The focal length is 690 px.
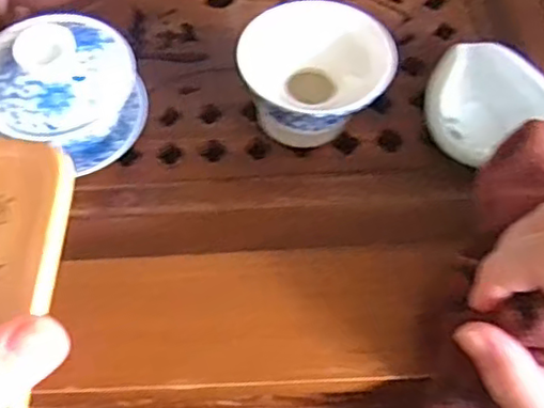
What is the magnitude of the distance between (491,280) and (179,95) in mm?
241

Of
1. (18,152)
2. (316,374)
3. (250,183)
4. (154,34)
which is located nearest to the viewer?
(18,152)

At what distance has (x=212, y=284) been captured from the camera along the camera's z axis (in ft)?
1.07

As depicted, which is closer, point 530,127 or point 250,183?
point 530,127

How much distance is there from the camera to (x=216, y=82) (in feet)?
1.49

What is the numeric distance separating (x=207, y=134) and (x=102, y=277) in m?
0.14

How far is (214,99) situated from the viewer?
44.7 centimetres

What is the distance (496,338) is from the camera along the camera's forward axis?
28.2 cm

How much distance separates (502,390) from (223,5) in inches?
12.96

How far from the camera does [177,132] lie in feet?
1.42

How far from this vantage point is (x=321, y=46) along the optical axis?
413mm

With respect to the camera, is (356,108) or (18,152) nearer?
(18,152)

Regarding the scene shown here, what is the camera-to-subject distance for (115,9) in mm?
490

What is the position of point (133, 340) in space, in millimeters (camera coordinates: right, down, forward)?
(-66, 65, 320)

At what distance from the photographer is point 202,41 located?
0.47 m

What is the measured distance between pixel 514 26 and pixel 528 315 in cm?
27.9

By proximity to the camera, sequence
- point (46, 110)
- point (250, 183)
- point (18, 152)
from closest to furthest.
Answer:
point (18, 152)
point (46, 110)
point (250, 183)

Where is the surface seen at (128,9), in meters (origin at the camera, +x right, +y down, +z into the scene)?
(-0.106, -0.144, 0.493)

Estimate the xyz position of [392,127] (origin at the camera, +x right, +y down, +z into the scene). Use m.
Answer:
(0.074, -0.049, 0.450)

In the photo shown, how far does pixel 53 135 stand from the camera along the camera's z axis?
1.200 ft

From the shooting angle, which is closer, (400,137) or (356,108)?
(356,108)

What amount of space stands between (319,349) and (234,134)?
0.533 ft

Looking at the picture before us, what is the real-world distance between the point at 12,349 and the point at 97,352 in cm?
13.6
